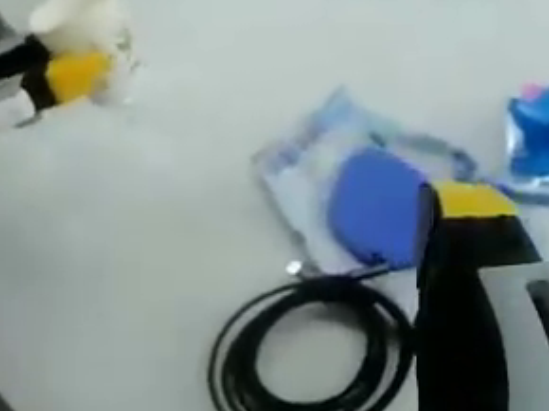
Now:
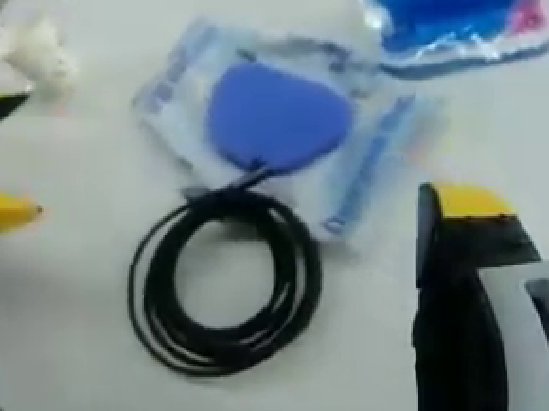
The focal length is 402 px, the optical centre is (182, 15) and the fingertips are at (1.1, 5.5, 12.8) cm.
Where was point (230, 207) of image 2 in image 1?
[337, 293]
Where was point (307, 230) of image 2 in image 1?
[411, 332]
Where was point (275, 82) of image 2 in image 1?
[403, 177]
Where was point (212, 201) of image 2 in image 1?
[323, 285]
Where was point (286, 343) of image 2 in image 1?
out of view
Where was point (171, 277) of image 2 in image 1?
[256, 347]
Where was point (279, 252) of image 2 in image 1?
[373, 343]
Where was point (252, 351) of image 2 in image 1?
out of view
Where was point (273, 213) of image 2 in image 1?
[379, 307]
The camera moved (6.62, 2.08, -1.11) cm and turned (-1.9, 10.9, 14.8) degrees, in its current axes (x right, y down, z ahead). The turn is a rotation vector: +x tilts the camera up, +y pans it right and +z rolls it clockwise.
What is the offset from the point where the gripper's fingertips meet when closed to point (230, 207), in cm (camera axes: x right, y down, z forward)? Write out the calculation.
Match in image 1: (337, 293)
Lens distortion: too large to triangulate
Depth ≈ 20.7 cm
Right of the camera ≈ 2.7 cm
Down from the camera ≈ 10.8 cm
Offset = (right, down, depth) - fingertips = (2.7, 10.8, 20.7) - (1.1, 5.5, 12.8) = (1.6, 5.3, 7.9) cm
Would closing now pinch that exact spot? no
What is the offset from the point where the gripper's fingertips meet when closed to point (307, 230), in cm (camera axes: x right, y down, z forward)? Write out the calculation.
Match in image 1: (411, 332)
Lens distortion: too large to triangulate
Depth ≈ 17.2 cm
Right of the camera ≈ 6.2 cm
Down from the camera ≈ 10.6 cm
Offset = (right, down, depth) - fingertips = (6.2, 10.6, 17.2) - (1.1, 5.5, 12.8) = (5.1, 5.1, 4.4) cm
Would closing now pinch that exact spot? no
